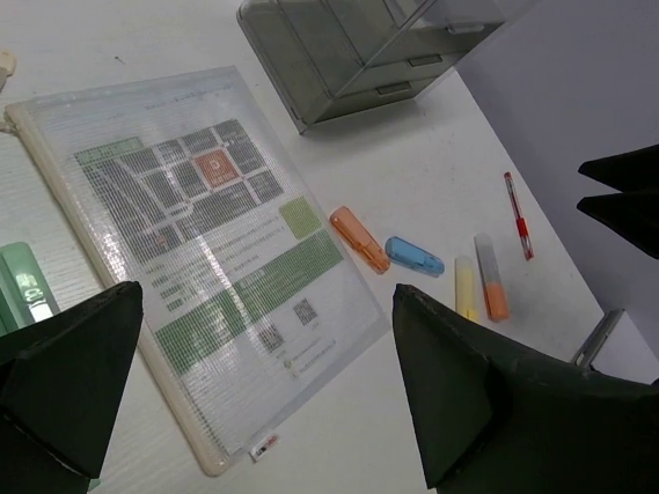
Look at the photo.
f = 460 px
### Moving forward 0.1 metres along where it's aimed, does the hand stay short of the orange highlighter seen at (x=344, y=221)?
yes

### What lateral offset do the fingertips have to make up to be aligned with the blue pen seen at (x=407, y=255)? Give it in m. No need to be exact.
right by 0.15

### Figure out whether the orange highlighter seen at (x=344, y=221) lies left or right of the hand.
right

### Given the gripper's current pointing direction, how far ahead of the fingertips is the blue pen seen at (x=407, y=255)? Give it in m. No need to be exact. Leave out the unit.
0.23

